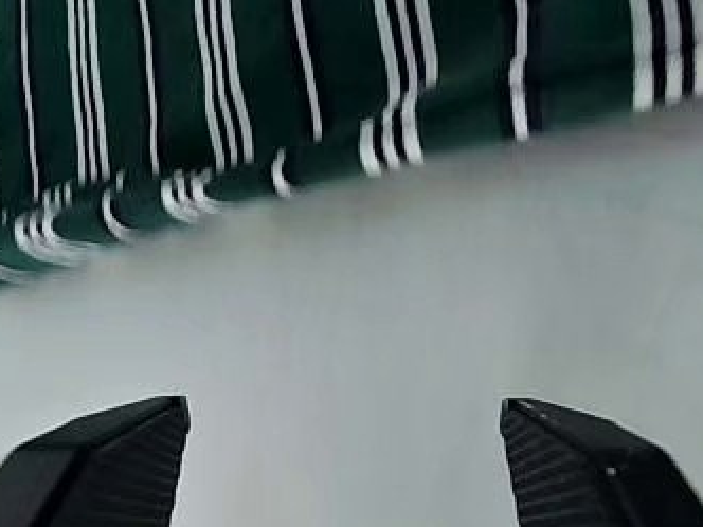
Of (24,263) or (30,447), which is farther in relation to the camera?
(24,263)

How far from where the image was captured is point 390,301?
148mm

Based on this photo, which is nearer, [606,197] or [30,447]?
[30,447]

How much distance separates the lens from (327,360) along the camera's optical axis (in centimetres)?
15.1

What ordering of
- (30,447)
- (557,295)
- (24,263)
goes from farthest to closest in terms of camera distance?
1. (24,263)
2. (557,295)
3. (30,447)

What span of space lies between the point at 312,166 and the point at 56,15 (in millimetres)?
112

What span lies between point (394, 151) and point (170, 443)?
3.07 inches

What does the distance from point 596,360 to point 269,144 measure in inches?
3.61

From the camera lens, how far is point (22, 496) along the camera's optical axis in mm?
62

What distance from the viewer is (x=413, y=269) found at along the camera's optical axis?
0.485 feet

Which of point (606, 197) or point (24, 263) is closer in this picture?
point (606, 197)

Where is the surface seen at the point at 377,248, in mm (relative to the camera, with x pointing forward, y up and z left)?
(152, 3, -6)

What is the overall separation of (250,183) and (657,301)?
9.2 cm

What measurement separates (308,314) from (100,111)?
0.090m

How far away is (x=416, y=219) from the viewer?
0.150 m

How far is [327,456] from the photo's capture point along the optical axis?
0.469 ft

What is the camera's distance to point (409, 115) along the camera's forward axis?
139 mm

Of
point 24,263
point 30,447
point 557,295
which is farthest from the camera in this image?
point 24,263

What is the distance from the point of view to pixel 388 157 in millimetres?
140

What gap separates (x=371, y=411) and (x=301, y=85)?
0.257ft

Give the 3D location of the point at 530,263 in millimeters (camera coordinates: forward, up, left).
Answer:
(137, 0, -38)

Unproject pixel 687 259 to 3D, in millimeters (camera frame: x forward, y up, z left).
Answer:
(124, 1, -64)

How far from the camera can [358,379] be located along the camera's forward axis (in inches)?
5.75
